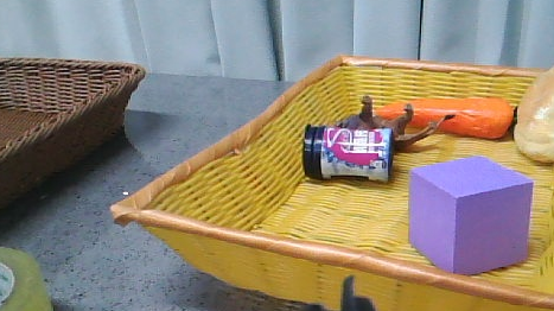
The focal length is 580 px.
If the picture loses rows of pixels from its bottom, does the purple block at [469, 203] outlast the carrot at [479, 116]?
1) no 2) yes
1)
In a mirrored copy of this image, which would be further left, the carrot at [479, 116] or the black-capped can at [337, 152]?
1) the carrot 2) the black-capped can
1)
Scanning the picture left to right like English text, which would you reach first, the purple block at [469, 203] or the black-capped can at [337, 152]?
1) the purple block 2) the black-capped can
2)
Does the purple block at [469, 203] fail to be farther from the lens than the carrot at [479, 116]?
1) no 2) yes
2)
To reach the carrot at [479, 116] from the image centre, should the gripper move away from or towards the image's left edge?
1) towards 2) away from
2)
